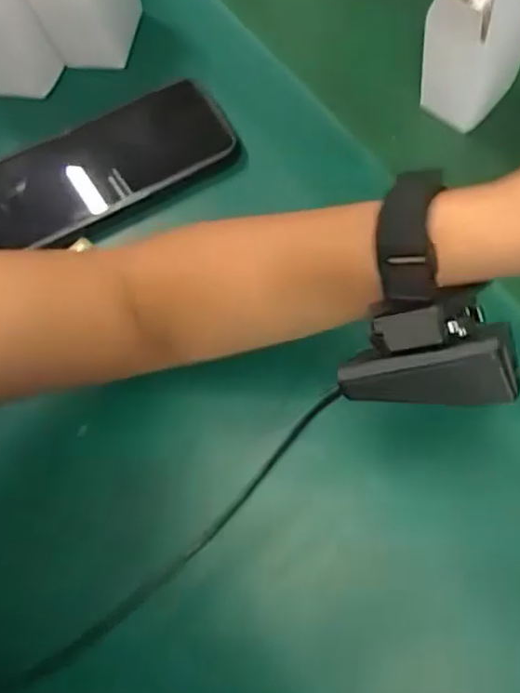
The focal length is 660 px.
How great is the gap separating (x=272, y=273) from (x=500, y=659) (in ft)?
0.708

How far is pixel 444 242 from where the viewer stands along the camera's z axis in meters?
0.244

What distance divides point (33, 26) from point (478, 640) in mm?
463

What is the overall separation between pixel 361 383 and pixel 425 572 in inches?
5.74

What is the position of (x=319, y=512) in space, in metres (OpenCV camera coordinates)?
(0.035, 0.085, 0.387)

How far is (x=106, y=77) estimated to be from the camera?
50.0cm

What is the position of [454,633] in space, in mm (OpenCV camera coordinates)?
(99, 138, 355)

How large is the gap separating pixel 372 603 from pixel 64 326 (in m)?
0.206

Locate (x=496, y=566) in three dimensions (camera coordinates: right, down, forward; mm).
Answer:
(124, 110, 358)

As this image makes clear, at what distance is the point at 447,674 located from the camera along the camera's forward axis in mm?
348

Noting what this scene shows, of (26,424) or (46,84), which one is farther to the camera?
(46,84)

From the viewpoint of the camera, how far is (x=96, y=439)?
1.316ft

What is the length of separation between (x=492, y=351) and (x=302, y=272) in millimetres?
97

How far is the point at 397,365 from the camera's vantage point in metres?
0.263

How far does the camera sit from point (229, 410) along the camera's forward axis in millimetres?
399

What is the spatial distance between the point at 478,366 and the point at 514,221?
5.8cm

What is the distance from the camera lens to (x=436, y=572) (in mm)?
367

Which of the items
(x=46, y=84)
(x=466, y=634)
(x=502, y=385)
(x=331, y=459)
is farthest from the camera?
(x=46, y=84)

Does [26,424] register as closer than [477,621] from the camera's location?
No

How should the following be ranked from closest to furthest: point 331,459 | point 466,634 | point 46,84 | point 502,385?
1. point 502,385
2. point 466,634
3. point 331,459
4. point 46,84

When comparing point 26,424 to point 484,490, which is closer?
point 484,490

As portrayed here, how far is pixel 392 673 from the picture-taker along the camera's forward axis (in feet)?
1.165

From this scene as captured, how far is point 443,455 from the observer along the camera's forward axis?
1.234ft
